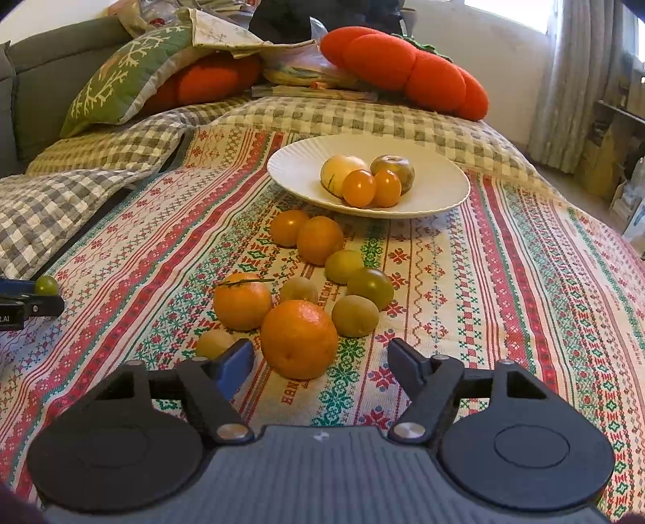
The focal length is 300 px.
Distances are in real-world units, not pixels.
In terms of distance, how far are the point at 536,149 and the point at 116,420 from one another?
2.629 metres

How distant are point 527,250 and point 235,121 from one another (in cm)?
43.7

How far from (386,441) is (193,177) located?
408mm

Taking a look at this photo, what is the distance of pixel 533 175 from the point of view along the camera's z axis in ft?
1.183

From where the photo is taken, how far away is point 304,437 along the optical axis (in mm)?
55

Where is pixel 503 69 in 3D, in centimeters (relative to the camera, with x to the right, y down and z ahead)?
(141.5, -157.9, 157.4)

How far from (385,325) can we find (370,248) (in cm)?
8.2

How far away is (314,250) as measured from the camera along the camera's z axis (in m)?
0.224

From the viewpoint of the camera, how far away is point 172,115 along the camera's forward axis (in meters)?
0.408

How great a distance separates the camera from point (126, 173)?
1.058 feet

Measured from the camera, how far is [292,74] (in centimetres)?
56.3

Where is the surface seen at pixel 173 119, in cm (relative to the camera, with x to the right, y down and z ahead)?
(-23.8, -25.1, 39.7)

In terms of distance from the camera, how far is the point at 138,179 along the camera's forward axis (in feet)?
1.110

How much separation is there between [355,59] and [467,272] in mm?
429

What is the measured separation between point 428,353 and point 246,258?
15.9 centimetres

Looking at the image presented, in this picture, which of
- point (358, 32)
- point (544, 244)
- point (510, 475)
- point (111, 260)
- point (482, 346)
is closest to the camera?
point (510, 475)

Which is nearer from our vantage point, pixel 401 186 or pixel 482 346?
pixel 482 346

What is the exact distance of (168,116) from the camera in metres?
0.398

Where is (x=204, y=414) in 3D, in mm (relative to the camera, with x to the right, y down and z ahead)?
(-28, 33, 62)

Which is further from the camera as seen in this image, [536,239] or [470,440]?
[536,239]

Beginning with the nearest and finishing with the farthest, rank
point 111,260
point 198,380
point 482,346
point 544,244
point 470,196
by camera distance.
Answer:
point 198,380 < point 482,346 < point 111,260 < point 544,244 < point 470,196

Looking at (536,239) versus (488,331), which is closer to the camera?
(488,331)

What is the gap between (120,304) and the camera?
0.199 meters
